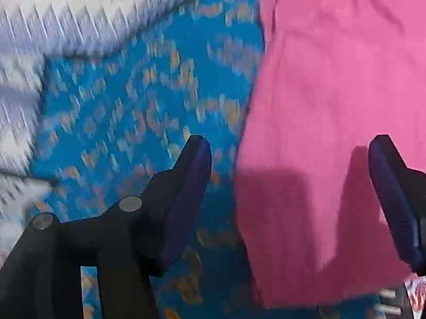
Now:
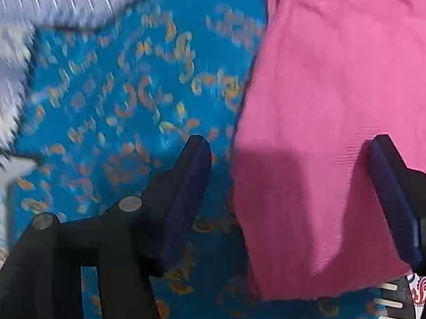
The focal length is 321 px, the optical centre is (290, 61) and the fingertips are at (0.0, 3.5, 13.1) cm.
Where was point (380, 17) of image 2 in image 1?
[371, 40]
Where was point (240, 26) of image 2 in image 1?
[239, 55]
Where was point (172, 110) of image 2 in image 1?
[178, 135]
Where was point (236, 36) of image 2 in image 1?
[236, 65]
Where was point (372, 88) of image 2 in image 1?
[365, 110]
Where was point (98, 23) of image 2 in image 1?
[104, 50]
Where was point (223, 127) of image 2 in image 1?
[227, 148]
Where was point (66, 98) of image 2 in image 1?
[78, 125]
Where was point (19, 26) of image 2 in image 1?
[29, 55]
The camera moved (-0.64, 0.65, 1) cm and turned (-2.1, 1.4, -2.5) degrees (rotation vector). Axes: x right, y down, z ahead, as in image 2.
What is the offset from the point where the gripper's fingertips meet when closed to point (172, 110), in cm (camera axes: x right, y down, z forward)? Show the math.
Match in image 1: (178, 135)
Lens distortion: small
Corrected for the turn = (178, 135) rotated by (2.1, -1.4, 2.5) degrees = (167, 118)
Shift in y = 118 - 110 = 8 px, too small to triangulate
Estimated depth: about 15.2 cm
Right of the camera: about -6.0 cm
Down from the camera: about 2.5 cm
Offset = (right, down, depth) - fingertips = (-6.0, 2.5, 15.2) - (0.0, 3.5, 13.1) = (-6.0, -1.0, 2.1) cm
Between the fingers? no
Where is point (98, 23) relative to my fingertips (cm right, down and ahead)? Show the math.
Match in image 1: (104, 50)
Lens distortion: too large to triangulate
Estimated depth: about 23.6 cm
Right of the camera: about -16.4 cm
Down from the camera: about -3.2 cm
Offset = (right, down, depth) - fingertips = (-16.4, -3.2, 23.6) - (0.0, 3.5, 13.1) = (-16.4, -6.7, 10.5) cm
Between the fingers? no
